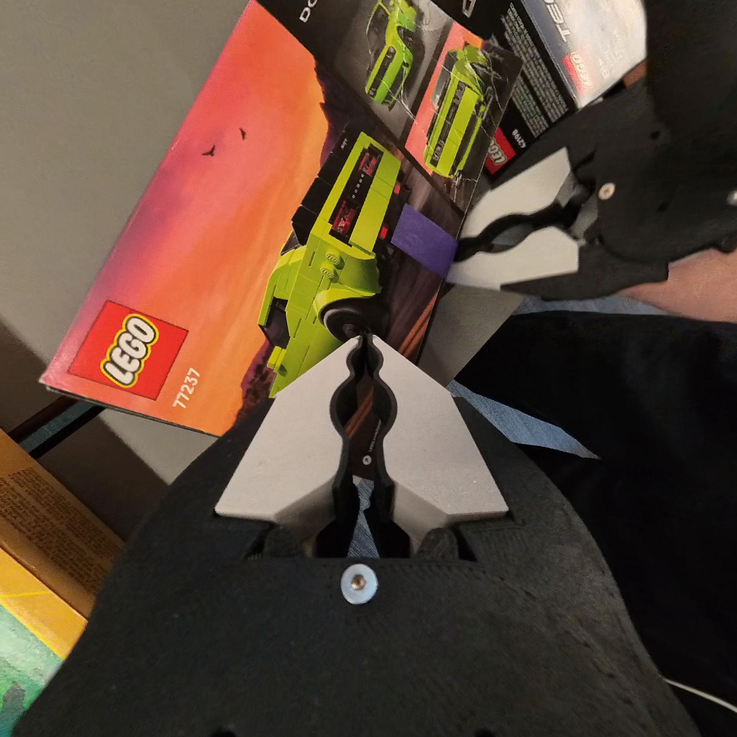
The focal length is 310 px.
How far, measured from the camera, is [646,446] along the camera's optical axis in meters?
0.290

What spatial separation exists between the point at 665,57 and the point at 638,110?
9.2cm

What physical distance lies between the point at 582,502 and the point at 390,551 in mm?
202

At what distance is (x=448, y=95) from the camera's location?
17.7 cm

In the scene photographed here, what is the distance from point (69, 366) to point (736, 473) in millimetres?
407

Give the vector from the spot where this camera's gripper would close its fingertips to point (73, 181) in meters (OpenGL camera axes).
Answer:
(-0.180, 0.100, -0.037)

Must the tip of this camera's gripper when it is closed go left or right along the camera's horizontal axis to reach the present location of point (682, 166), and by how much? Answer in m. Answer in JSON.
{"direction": "right", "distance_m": 0.127}

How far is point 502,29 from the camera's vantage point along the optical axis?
22.7 cm

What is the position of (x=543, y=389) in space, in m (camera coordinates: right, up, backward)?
(0.234, -0.027, -0.413)

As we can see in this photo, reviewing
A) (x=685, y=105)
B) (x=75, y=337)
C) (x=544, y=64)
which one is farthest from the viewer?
(x=544, y=64)

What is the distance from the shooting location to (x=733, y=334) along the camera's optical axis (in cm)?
26.5

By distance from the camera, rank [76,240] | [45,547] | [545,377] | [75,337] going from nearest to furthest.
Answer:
[75,337], [45,547], [76,240], [545,377]

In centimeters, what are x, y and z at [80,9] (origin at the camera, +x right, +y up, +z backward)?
(-18.1, 22.6, -19.5)

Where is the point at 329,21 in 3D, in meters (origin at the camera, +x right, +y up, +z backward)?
(-0.019, 0.170, -0.152)

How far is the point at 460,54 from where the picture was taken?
0.590ft

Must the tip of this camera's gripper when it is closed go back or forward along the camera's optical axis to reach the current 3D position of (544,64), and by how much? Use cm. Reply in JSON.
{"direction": "forward", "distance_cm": 7.0}

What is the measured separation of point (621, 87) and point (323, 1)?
302 mm

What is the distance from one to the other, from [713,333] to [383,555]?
1.178 ft

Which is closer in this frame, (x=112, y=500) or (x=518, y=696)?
(x=518, y=696)

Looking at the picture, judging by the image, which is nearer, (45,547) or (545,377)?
(45,547)

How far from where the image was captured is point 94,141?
19.4 centimetres

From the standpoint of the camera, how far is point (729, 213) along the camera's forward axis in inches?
4.56

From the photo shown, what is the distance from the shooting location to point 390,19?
164mm

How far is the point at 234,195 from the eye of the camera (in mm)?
134

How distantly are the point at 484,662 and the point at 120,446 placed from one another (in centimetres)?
22.7

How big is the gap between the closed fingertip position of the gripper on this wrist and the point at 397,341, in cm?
1.9

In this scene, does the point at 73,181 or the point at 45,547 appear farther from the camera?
the point at 73,181
